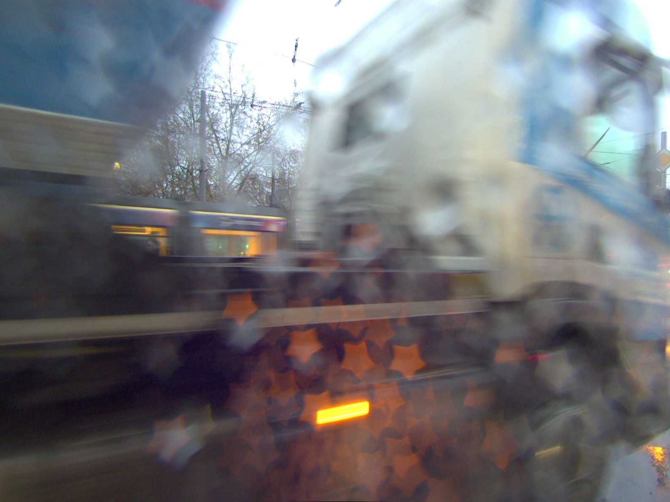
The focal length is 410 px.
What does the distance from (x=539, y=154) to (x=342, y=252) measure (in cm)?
113

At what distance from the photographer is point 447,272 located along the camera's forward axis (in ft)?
5.55

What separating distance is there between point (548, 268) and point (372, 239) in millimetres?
869

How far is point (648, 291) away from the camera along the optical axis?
8.25 feet

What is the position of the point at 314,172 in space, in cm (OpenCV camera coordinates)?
(-14, -51, 282)

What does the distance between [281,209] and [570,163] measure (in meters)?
1.81

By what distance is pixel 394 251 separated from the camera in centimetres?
200

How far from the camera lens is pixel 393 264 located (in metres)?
2.05

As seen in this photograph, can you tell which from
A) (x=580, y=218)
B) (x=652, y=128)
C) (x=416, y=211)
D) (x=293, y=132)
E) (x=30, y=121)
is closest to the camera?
(x=30, y=121)

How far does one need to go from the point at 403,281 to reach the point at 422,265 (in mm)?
225

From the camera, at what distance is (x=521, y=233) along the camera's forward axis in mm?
1810

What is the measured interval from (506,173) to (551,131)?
556 millimetres

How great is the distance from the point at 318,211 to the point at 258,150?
1.53 metres

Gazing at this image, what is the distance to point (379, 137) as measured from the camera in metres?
2.14

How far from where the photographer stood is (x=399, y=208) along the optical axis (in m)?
2.06

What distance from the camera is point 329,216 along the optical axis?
2360mm

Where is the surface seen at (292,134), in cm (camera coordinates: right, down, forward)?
(-31, -83, 307)

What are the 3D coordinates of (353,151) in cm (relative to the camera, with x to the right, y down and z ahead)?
(11, -55, 237)

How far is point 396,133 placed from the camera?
2.03 metres

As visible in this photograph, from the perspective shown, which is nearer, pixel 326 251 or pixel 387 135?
pixel 387 135

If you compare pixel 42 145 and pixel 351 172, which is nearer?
pixel 42 145

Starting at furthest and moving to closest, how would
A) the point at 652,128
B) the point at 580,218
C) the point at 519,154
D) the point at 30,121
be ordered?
the point at 652,128 > the point at 580,218 > the point at 519,154 > the point at 30,121

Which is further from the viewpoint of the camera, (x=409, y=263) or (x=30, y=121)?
(x=409, y=263)
